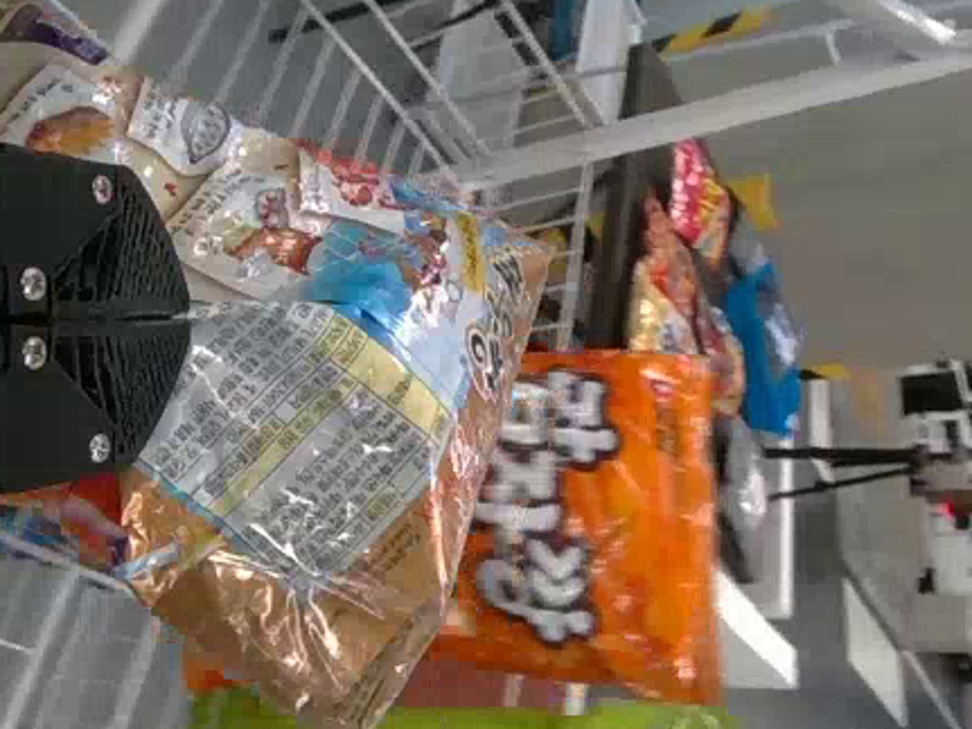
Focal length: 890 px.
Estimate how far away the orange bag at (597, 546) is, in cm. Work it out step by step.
Real size: about 15.0 cm
Opposite edges: (573, 680), (634, 352)
Size in the image = sqrt((634 - 573)^2 + (680 - 352)^2) = 334 px
Distance = focal length * real size / size in the image = 890 * 15.0 / 334 = 40.0 cm
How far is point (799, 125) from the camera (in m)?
1.942
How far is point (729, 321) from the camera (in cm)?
170.1
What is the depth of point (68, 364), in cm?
13.9
